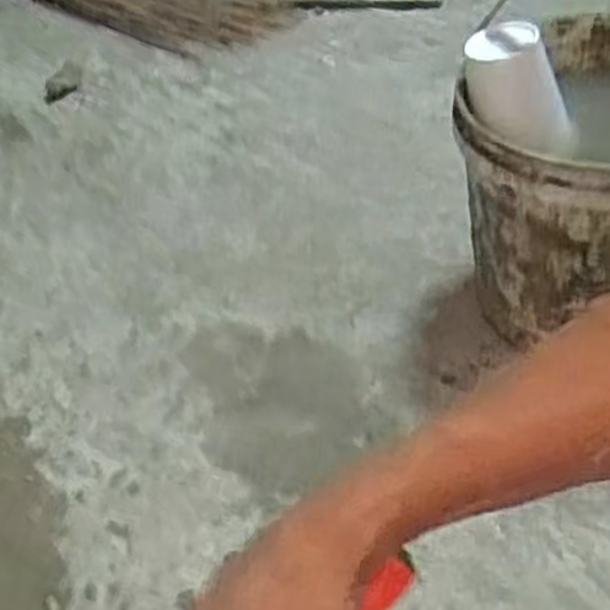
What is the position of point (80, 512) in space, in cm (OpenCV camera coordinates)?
(-15.2, 14.1, 64.6)

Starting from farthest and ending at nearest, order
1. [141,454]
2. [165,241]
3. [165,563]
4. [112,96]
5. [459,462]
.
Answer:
[112,96] → [165,241] → [141,454] → [165,563] → [459,462]

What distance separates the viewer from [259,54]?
3.459 feet

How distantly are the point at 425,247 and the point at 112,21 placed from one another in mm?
551

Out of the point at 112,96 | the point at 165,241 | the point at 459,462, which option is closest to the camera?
the point at 459,462

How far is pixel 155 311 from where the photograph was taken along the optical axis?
2.582ft

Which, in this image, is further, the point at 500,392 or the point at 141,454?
the point at 141,454

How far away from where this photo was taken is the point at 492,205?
654 mm

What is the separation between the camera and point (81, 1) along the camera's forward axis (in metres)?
1.165

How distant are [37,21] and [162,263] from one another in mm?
512

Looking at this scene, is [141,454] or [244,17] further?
[244,17]

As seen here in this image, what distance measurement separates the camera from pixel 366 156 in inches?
35.40

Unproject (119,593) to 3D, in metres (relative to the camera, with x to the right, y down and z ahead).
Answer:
(-0.116, 0.181, 0.599)

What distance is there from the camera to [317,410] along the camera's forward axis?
69.5 centimetres

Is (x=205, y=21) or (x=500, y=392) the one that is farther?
(x=205, y=21)

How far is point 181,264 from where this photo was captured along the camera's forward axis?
0.833 metres

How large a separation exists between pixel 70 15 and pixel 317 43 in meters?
0.325

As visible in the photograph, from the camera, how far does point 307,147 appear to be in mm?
907

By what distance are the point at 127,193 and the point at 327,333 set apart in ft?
0.919

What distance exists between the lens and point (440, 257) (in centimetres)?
80.6

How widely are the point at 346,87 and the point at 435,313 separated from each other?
1.097 feet

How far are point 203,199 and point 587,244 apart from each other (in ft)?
1.305

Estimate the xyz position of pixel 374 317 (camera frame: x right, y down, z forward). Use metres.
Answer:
(0.055, 0.010, 0.744)
